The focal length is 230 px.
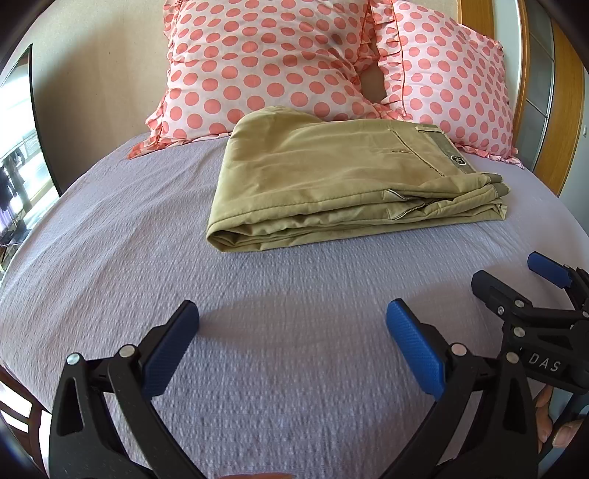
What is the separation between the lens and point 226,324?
0.366 ft

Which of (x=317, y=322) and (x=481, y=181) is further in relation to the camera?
(x=481, y=181)

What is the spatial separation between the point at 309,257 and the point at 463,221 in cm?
15.8

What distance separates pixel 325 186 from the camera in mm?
145

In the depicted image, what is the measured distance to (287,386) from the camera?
0.089m

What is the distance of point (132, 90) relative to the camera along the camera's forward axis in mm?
399

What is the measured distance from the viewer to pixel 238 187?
153 mm

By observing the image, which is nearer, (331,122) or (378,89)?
(331,122)

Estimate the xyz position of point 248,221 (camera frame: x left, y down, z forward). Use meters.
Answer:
(0.027, -0.011, 0.133)

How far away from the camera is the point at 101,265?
0.131 m

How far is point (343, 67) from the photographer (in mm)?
363

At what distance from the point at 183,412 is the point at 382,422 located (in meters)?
0.093

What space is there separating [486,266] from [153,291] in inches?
9.83

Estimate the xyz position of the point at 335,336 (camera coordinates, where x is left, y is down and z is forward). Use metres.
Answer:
(-0.021, 0.049, 0.107)

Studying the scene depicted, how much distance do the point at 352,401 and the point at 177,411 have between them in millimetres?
83

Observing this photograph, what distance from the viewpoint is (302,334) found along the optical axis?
4.27 inches

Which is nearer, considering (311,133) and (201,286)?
(201,286)

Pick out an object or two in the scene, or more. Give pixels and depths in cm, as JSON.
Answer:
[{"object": "lilac bedspread", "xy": [258, 332], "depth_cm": 10.9}]
